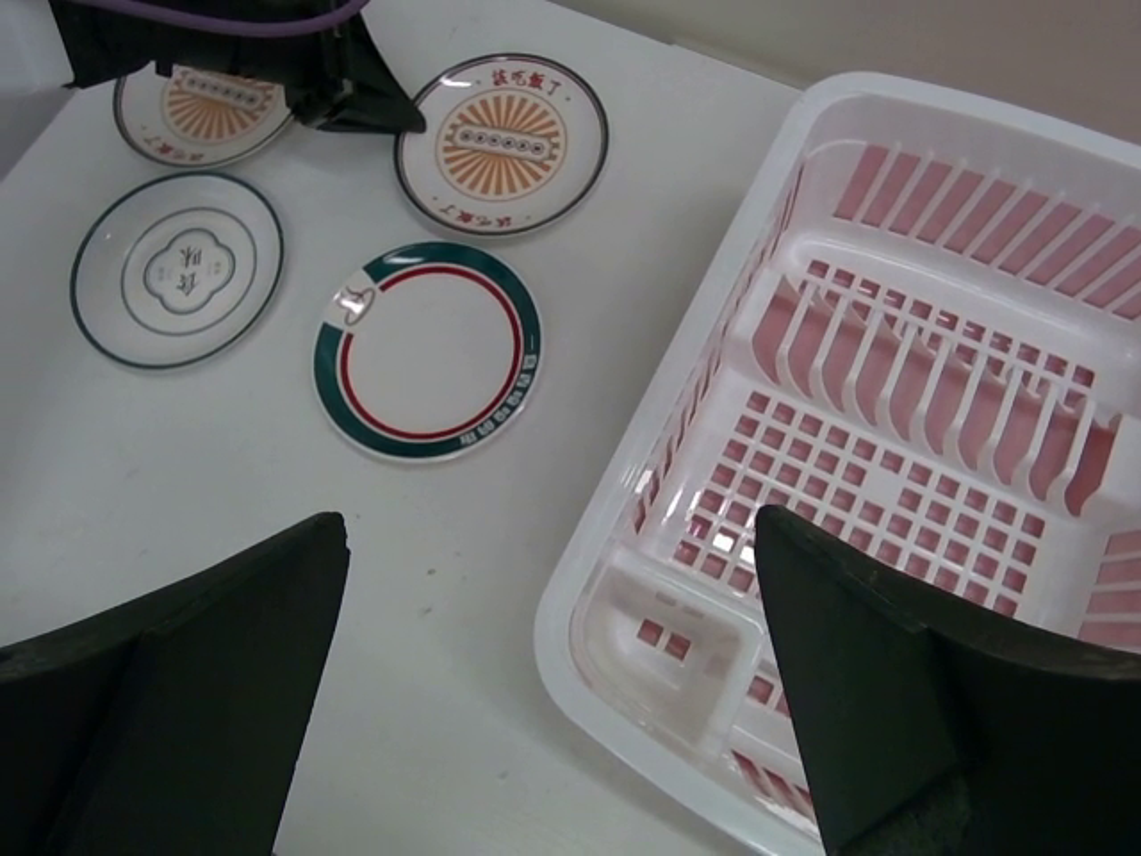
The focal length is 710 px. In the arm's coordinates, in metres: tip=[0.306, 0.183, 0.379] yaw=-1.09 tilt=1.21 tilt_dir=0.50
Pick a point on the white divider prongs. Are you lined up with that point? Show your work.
White divider prongs: pixel (899, 352)
Going straight down, the gripper lands at: (594, 622)
Error right in the picture ≈ 0.204 m
Error up in the picture ≈ 0.171 m
Picture right, in the arm's axes = (cos(yaw), sin(yaw)) = (cos(-1.09), sin(-1.09)) = (0.462, -0.887)
Picture up, in the arm's axes = (-sin(yaw), cos(yaw)) = (0.887, 0.462)
Move = error right × picture right + error up × picture up = 0.204 × (0.462, -0.887) + 0.171 × (0.887, 0.462) = (0.246, -0.102) m
Target = tip + move = (0.306, 0.183) + (0.246, -0.102) = (0.552, 0.081) m
Length of the move = √(0.246² + (-0.102)²) = 0.266 m
Lined up (within 0.02 m)? 0.266 ≥ 0.02, so no
